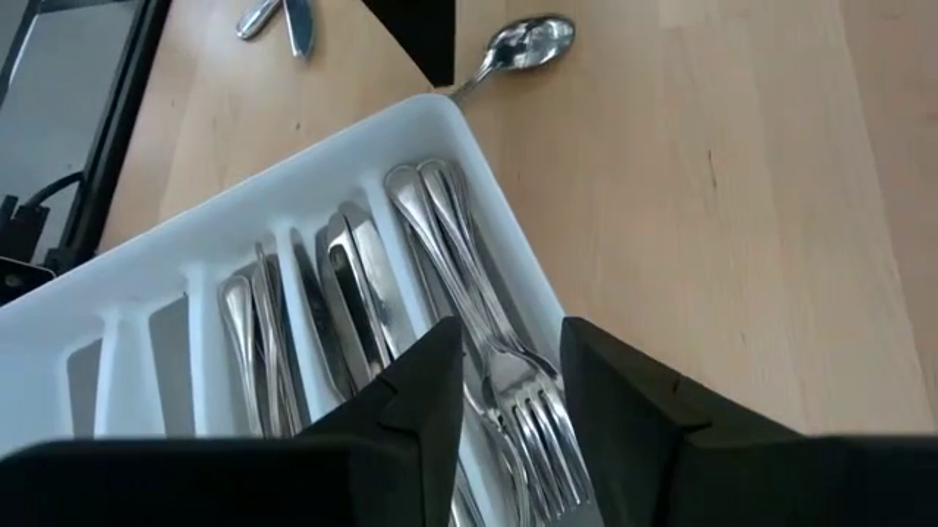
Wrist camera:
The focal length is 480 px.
Your fingertips get to the white plastic divided tray at (119, 366) if you move the hand 21.3 centimeters to the left, 9.5 centimeters down and 13.7 centimeters forward.
The left/right displacement of the slim shiny metal utensil at (236, 302) relative to the tool tip is 14.7 centimeters to the left.
From the current fingertip position, the shiny spoon at (532, 41) is reached by moving 2.8 centimeters to the right, 8.2 centimeters up and 22.8 centimeters forward.
Depth-wise, along the approach, the slim shiny metal utensil at (236, 302) lies in front of the fingers by 15.4 centimeters.
